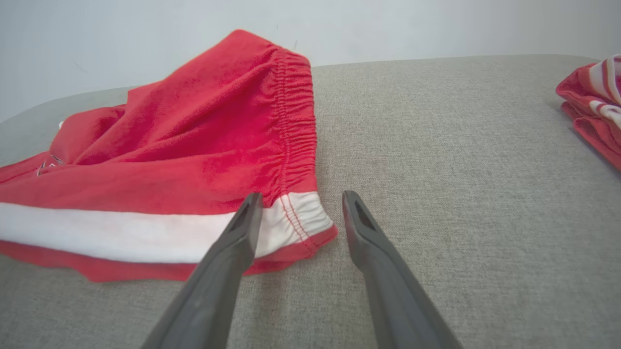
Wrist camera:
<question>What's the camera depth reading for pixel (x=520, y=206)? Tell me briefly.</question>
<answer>131 millimeters from the camera.</answer>
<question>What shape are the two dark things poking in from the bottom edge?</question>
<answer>They are long and narrow, tapering toward their tips.</answer>
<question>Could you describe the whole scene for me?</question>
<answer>A crumpled piece of red fabric with a white stripe and a gathered edge lies on a grey surface, with a bit of red and white striped fabric at the right edge. Two dark gripper fingers reach in from the bottom, close to the end of the left-hand fabric. A plain pale wall is behind.</answer>
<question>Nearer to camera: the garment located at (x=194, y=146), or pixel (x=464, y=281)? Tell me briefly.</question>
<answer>Should be pixel (x=464, y=281).</answer>
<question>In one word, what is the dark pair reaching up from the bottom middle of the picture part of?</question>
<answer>Gripper</answer>
